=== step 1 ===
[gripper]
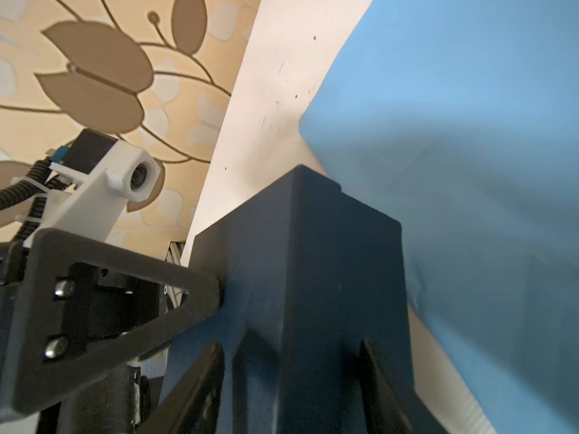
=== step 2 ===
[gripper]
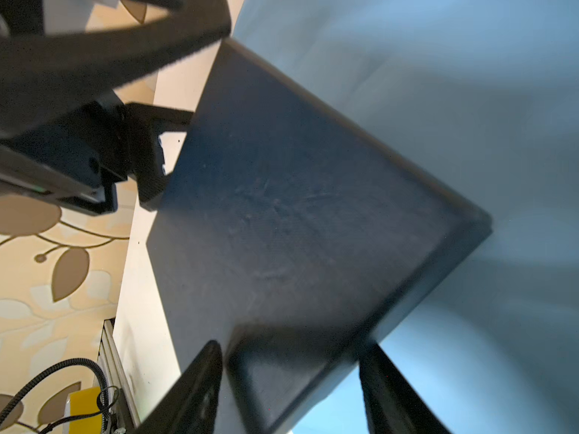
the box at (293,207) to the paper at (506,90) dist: 10.2 cm
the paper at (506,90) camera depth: 10.2 cm
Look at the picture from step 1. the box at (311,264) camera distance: 8.9 cm
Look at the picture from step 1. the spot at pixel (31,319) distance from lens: 9.2 cm
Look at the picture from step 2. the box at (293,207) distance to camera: 8.3 cm
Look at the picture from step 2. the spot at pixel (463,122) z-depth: 11.2 cm
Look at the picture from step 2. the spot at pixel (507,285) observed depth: 9.7 cm
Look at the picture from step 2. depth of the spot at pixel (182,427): 6.5 cm
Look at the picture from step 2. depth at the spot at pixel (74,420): 39.8 cm
